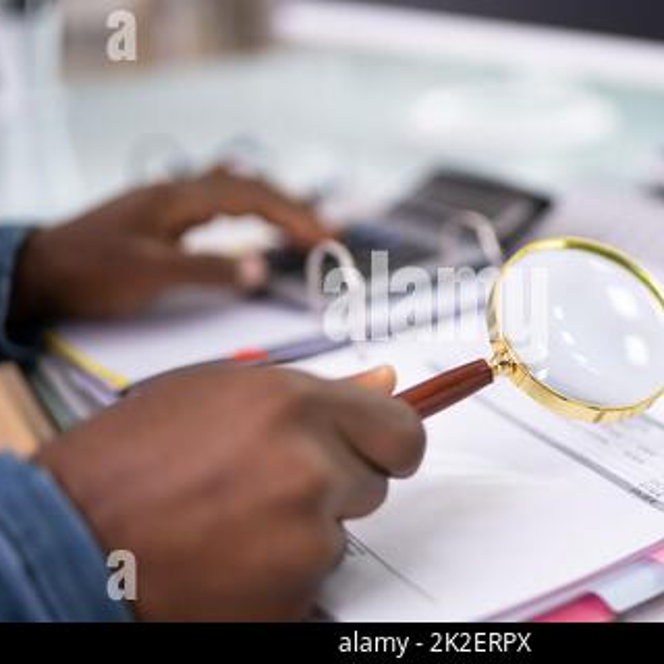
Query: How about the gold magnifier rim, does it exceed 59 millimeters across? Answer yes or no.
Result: Yes.
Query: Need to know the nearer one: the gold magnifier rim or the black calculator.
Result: The gold magnifier rim.
